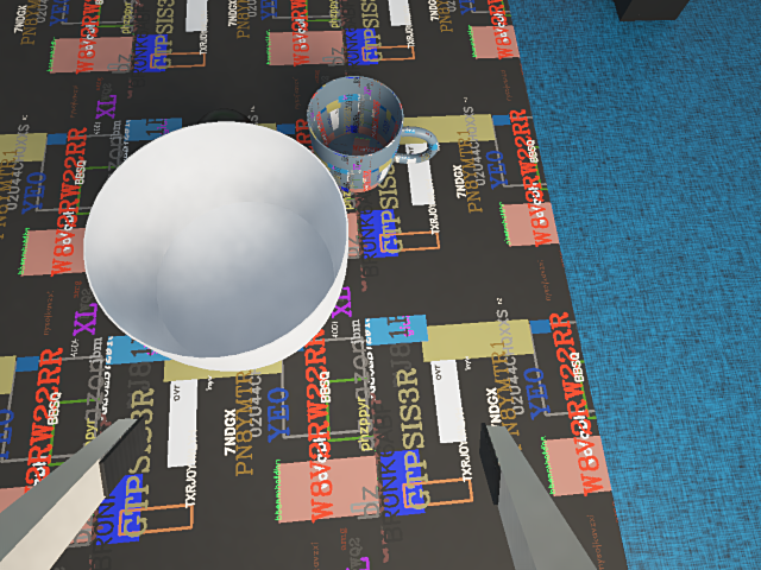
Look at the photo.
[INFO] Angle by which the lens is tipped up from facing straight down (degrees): 19°
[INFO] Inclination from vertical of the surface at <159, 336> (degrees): 12°
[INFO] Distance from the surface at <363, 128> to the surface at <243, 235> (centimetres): 17.6 cm
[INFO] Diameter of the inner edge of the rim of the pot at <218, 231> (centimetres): 19.8 cm
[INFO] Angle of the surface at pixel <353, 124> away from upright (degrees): 11°
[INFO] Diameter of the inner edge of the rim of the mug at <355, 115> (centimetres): 8.8 cm
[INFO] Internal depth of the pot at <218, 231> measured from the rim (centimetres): 11.3 cm
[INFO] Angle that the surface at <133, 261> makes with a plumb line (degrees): 10°
